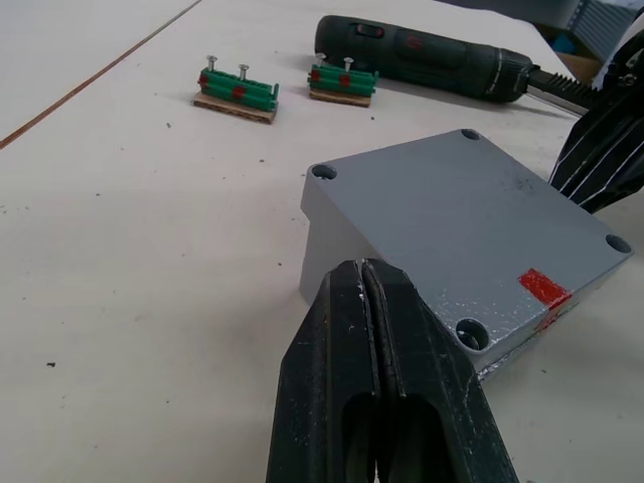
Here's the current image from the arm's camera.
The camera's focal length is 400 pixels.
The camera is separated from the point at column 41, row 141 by 18.8 centimeters.
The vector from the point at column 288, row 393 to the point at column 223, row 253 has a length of 10.5 centimeters.
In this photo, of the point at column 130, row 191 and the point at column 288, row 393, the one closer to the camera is the point at column 288, row 393.
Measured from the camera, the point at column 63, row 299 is 13.3 centimeters away.
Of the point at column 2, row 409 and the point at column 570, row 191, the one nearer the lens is the point at column 2, row 409.
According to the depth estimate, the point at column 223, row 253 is 15.9 centimeters from the camera.
